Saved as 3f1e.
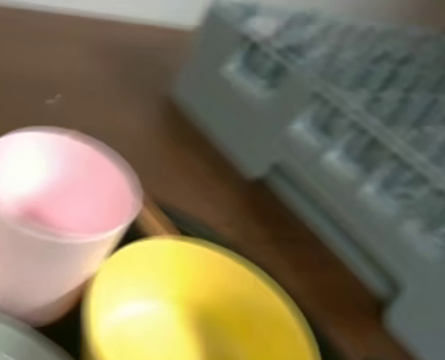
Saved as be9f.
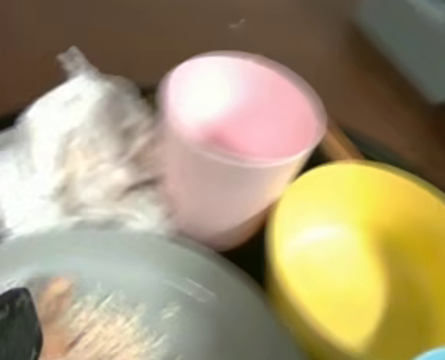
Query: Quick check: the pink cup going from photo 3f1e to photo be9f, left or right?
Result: right
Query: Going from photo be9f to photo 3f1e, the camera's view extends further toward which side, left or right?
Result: right
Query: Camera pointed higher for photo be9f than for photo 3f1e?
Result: no
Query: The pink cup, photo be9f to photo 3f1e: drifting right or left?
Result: left
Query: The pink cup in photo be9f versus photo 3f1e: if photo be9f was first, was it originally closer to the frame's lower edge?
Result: no
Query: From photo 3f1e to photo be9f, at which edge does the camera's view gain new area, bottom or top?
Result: bottom
